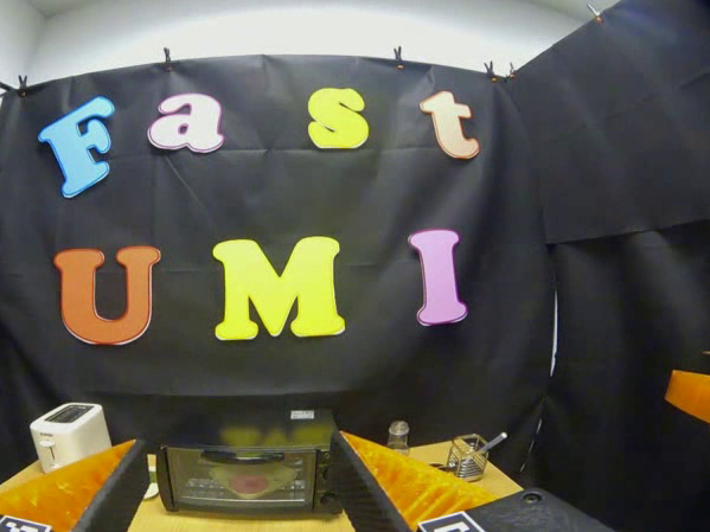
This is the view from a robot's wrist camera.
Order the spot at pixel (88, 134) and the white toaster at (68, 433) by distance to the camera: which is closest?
Pretty sure it's the white toaster at (68, 433).
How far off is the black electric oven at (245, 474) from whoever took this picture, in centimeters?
Somewhere near 55.1 cm.
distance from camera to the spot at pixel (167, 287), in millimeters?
About 921 mm.
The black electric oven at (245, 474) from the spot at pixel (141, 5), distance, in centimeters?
It comes to 192.7 cm.
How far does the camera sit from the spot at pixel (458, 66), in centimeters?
128.3 cm or so.
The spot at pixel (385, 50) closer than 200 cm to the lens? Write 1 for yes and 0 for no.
1
